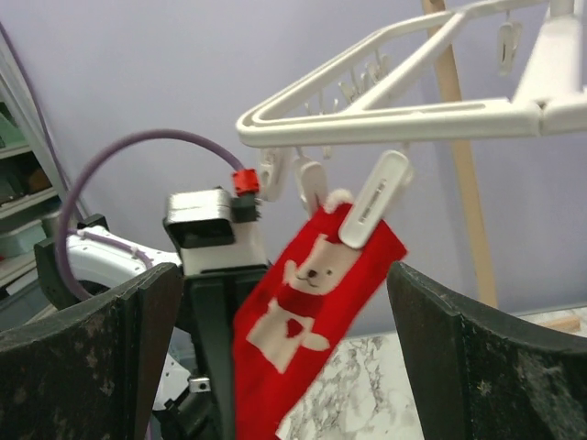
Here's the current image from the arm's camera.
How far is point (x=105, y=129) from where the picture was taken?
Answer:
approx. 725 mm
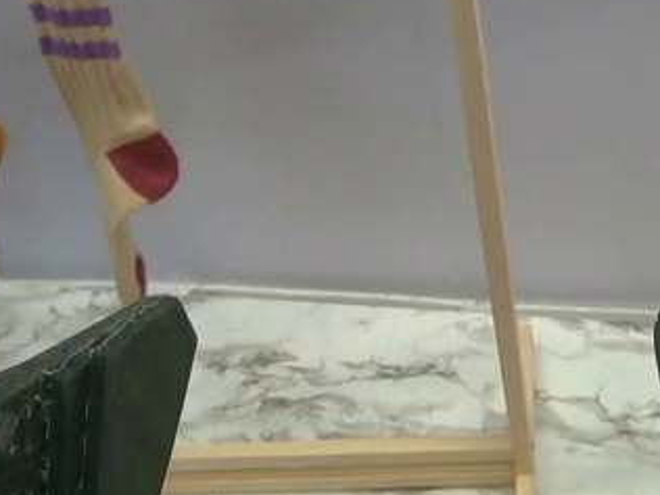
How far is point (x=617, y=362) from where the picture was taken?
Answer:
approx. 635 mm
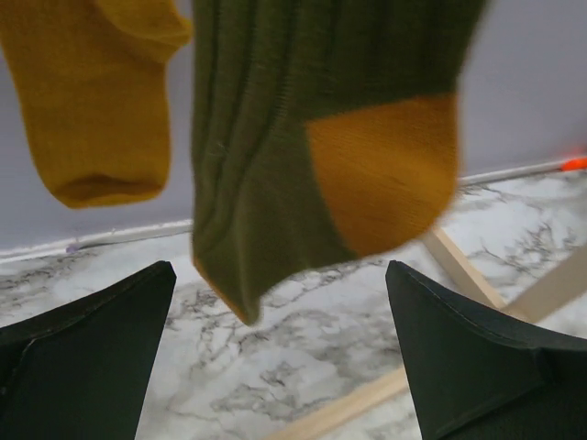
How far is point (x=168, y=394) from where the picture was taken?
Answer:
approx. 268 mm
